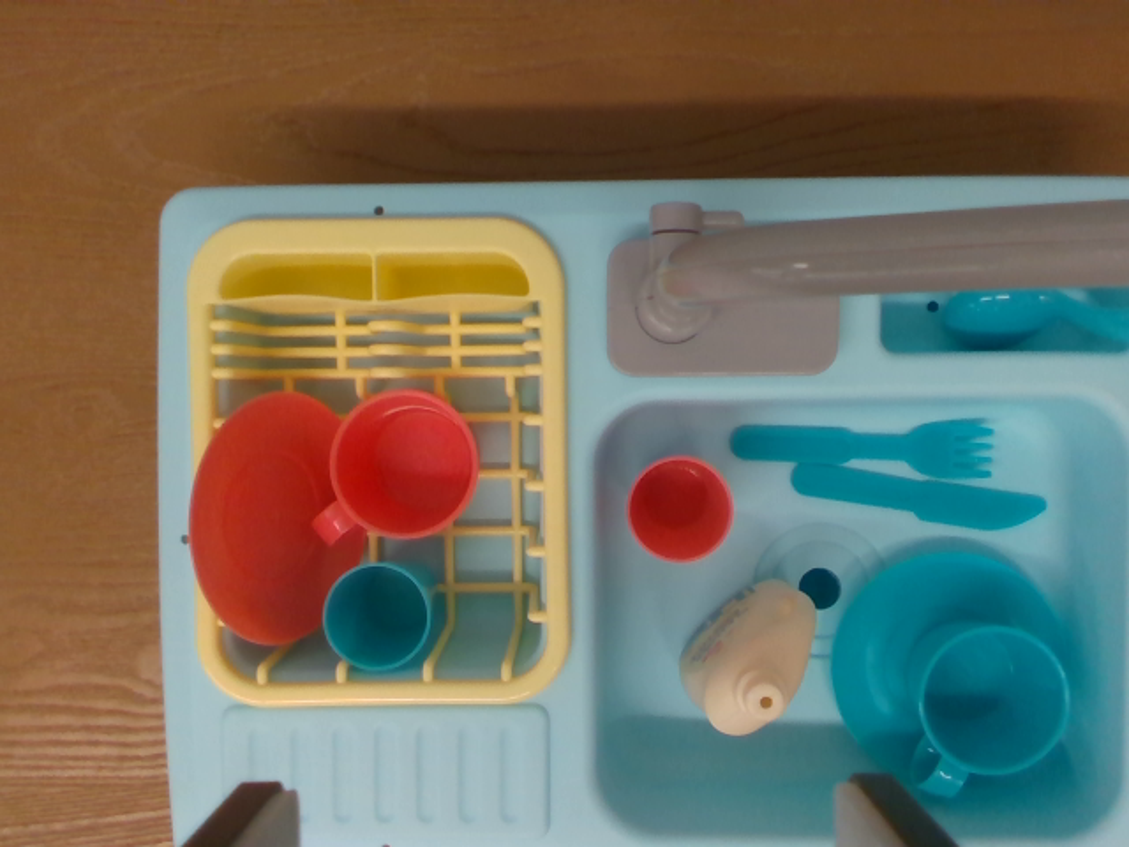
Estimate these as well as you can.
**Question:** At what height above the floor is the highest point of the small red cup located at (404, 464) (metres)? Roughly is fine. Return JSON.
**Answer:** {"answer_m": 0.09}

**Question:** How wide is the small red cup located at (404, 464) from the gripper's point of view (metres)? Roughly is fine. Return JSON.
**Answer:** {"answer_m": 0.06}

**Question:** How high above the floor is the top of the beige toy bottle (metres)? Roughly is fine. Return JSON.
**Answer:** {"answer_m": 0.13}

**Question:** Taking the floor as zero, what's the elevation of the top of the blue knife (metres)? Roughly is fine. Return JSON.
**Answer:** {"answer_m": 0.03}

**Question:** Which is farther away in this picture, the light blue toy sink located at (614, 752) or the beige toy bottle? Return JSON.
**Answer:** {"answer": "light blue toy sink"}

